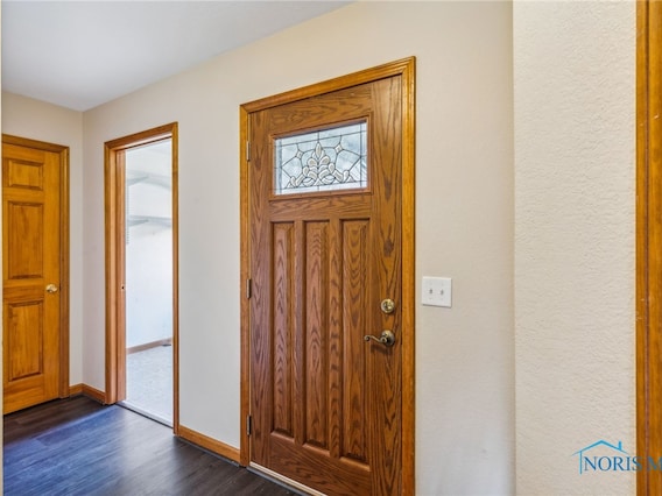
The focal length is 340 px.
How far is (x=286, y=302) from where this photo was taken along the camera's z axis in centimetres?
189

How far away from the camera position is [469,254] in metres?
1.43

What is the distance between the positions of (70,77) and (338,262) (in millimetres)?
2404

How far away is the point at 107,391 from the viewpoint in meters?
2.84

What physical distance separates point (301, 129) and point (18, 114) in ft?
8.32

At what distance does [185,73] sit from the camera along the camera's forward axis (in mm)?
2352

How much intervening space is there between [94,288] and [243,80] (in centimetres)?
224

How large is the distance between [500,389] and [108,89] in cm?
323

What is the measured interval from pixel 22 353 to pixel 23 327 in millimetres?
204

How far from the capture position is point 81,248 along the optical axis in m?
3.09

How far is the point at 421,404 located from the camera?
4.99ft

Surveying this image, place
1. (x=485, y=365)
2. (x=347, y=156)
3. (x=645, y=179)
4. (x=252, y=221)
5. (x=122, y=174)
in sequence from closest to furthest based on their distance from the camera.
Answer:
(x=645, y=179)
(x=485, y=365)
(x=347, y=156)
(x=252, y=221)
(x=122, y=174)

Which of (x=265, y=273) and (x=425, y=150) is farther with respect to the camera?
(x=265, y=273)

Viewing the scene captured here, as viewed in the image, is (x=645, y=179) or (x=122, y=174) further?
(x=122, y=174)

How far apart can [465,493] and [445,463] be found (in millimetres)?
125

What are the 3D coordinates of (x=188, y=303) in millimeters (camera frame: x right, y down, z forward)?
(-971, 377, 2328)

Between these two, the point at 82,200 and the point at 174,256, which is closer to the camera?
the point at 174,256

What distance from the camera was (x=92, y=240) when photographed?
119 inches

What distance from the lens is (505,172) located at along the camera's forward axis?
4.44 feet

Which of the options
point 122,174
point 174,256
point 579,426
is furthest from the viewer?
point 122,174

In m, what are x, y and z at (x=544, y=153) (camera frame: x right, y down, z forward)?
(0.43, -0.19, 0.69)

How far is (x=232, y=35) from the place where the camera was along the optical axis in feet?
6.41

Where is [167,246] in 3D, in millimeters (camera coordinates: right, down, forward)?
(-2221, -23, 4640)
